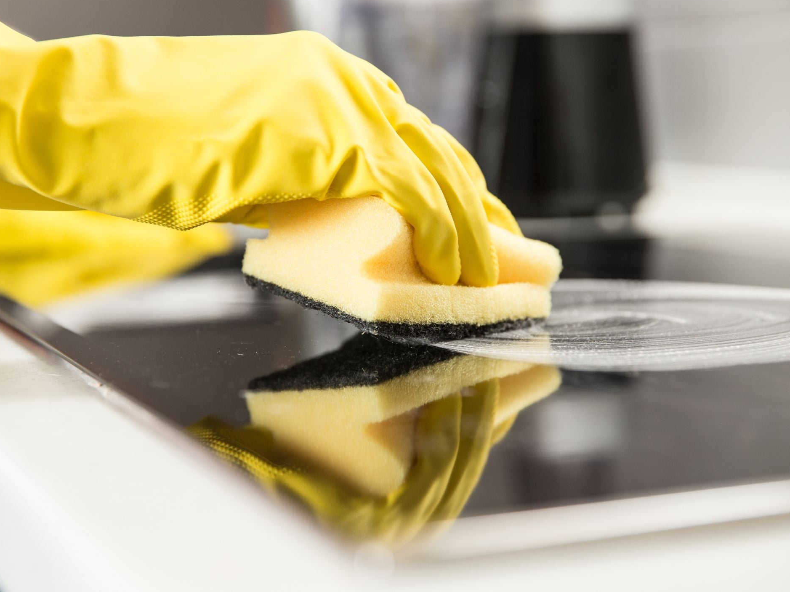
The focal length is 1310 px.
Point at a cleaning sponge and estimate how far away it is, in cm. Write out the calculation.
Location: (388, 272)
Edges: (249, 246), (548, 301)
Apparent span = √((548 − 249)² + (301 − 246)²) = 304 px
Actual span ≈ 10.0 cm
Distance from the camera = focal length × actual span ÷ apparent span = 1310 × 10.0 ÷ 304 = 43.1 cm
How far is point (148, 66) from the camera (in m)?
0.418
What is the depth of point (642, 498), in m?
0.283
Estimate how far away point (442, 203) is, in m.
0.416
